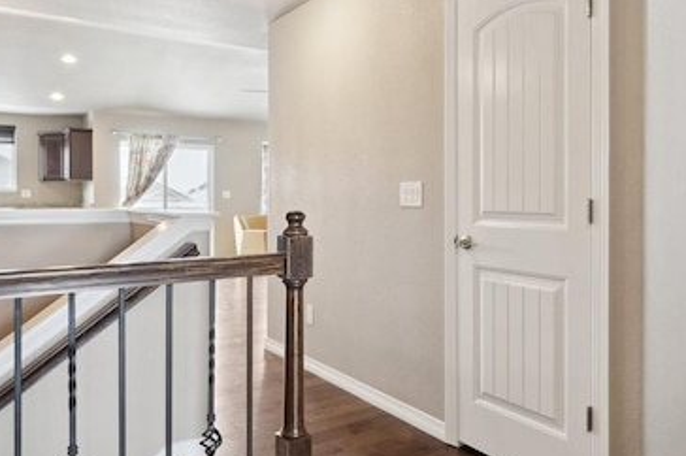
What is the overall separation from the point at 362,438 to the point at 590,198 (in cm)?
157

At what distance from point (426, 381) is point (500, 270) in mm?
771

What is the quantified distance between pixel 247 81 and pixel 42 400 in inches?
195

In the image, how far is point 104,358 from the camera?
2.61 meters

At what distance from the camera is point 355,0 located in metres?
3.25

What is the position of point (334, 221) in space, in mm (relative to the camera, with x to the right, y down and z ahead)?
(-39, -44, 3548)

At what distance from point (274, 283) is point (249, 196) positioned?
19.4 feet

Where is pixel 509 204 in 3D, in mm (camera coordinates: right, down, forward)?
(675, -96, 2278)

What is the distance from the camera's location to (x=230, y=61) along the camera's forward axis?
5898 millimetres

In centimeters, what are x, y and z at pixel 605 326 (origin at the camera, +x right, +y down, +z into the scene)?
(90, 34, 192)

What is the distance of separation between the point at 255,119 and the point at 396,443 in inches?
309

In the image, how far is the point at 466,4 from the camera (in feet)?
8.08

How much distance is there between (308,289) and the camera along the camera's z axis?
383 centimetres

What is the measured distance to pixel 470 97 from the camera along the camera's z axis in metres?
2.46

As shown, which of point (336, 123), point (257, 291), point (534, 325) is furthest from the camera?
point (257, 291)

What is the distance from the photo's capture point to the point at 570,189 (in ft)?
6.62

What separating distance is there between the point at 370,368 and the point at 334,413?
1.01 feet

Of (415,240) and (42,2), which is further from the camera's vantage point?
(42,2)

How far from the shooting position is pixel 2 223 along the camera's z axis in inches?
142

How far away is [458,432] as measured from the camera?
8.52 feet

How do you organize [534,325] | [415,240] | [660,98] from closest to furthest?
[660,98]
[534,325]
[415,240]

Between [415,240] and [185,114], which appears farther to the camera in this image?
[185,114]

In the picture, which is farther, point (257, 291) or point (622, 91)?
point (257, 291)
